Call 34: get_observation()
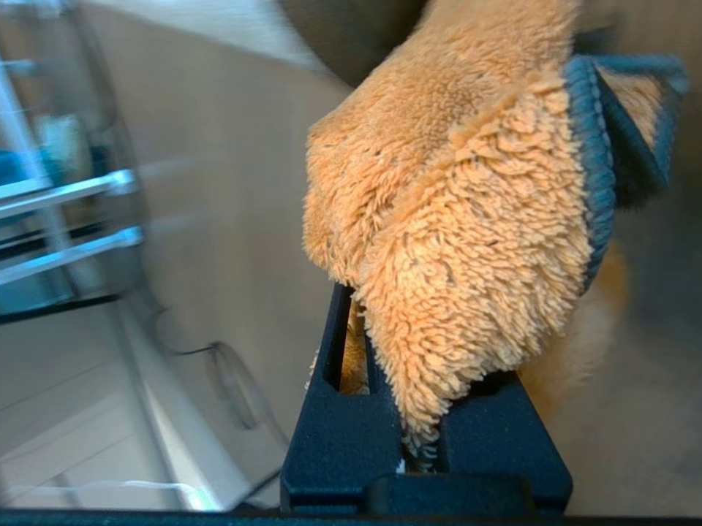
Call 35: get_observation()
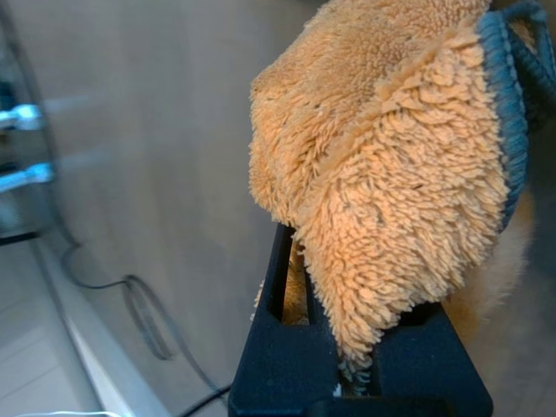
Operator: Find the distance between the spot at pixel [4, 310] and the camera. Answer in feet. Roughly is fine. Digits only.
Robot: 6
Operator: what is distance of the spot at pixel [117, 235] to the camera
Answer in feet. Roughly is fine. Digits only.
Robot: 3
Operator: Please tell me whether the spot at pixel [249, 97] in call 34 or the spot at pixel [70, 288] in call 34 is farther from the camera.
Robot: spot at pixel [70, 288] in call 34
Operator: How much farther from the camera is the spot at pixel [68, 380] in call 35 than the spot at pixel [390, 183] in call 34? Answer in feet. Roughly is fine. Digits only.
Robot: 7
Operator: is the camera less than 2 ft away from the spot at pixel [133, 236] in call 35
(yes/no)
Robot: no
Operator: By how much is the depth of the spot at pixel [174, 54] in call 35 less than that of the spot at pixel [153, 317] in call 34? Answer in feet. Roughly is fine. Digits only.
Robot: 3
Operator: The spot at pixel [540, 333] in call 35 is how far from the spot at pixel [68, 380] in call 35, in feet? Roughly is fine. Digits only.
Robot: 8
